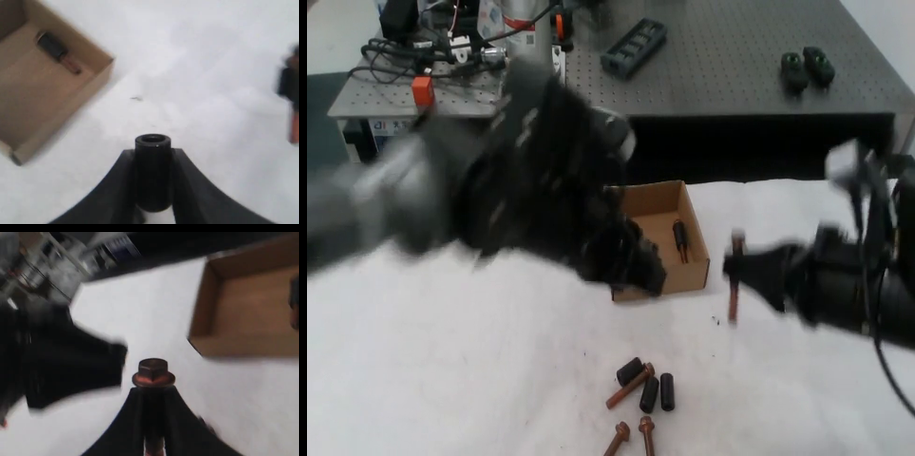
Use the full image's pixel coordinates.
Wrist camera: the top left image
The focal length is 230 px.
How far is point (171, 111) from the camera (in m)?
0.387
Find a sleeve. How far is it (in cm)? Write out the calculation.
Pixel: (153, 179)
Edges: (153, 134), (153, 212)
Span in pixels = 212 - 134 = 78 px
Actual span ~ 3.6 cm
Depth = focal length * actual span / span in pixels = 230 * 3.6 / 78 = 10.6 cm
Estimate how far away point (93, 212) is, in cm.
6.6
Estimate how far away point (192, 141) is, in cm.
36.5
